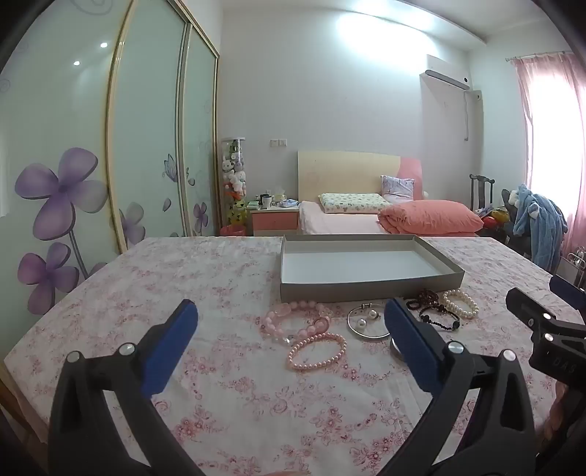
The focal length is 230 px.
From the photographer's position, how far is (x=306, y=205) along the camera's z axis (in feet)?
7.325

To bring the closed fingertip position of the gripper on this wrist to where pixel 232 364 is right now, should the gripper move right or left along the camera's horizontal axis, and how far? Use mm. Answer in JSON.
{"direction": "left", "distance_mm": 63}

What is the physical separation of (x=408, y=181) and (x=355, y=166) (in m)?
0.639

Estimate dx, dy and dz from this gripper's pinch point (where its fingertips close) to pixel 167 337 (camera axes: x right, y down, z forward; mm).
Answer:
(-49, 4, -57)

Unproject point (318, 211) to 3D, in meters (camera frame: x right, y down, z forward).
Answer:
(0.240, -0.255, 2.046)

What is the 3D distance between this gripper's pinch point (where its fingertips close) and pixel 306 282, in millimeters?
243

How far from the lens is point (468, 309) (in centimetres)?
26.3

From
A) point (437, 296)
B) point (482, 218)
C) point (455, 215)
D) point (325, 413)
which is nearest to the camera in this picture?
point (325, 413)

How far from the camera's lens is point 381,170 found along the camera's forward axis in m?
2.269

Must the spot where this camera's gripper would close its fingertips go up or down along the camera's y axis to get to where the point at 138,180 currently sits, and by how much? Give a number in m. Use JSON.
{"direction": "up", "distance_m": 0.351}

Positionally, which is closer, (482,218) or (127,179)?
(127,179)

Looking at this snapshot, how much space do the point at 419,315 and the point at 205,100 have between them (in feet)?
7.622

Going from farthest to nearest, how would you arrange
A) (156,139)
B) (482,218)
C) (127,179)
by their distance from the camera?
1. (482,218)
2. (156,139)
3. (127,179)

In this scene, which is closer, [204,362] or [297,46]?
[204,362]

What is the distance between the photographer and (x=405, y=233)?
1294 millimetres

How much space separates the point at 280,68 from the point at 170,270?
246.7 centimetres

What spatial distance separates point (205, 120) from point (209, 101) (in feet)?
0.868

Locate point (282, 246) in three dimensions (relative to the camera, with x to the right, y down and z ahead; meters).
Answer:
(-0.019, 0.015, 0.449)

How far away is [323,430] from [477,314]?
29.0 cm

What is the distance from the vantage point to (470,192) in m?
2.420

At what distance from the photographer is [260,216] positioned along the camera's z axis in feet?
6.978

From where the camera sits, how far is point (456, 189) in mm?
2408

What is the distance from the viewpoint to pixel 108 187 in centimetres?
69.9

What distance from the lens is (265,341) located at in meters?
0.244

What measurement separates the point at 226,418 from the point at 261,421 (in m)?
0.032

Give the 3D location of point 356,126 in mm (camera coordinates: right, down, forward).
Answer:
(708, -1228, 2180)
